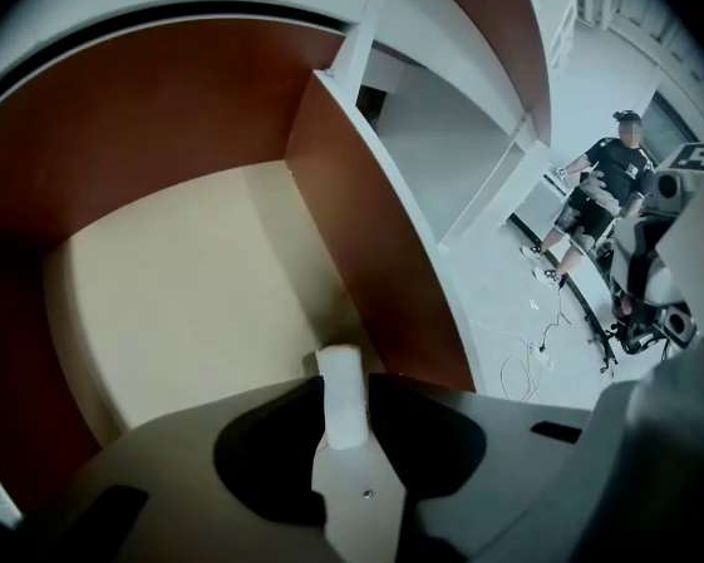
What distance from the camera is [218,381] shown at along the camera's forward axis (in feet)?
0.384

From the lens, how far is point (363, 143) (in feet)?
0.329

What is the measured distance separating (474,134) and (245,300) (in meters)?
0.638

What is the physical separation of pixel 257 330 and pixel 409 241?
0.429 ft

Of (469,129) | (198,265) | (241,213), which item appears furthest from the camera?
(469,129)

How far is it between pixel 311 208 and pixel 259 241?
0.060m

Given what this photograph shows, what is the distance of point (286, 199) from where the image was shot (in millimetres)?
174

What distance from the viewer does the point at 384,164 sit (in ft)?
0.330

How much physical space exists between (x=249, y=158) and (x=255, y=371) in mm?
195

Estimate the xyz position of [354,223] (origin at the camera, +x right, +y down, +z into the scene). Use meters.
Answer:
(0.002, -0.043, 0.138)

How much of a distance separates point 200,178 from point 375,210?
165 mm

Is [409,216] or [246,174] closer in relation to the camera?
[409,216]

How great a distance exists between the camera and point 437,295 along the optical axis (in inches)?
4.15

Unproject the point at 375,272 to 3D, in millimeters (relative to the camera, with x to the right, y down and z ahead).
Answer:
(18, -7, 141)

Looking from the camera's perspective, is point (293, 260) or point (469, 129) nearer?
point (293, 260)

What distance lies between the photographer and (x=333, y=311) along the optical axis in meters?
0.174

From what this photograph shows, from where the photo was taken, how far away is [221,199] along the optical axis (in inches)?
5.64

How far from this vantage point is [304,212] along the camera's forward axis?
0.180 metres

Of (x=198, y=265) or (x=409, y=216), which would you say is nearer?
(x=409, y=216)

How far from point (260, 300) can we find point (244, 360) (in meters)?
0.051

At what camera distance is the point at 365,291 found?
0.526ft

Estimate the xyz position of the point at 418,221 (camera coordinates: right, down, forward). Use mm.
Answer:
(38, -34, 103)

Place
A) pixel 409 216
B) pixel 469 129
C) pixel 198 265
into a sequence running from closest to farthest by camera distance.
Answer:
pixel 409 216
pixel 198 265
pixel 469 129
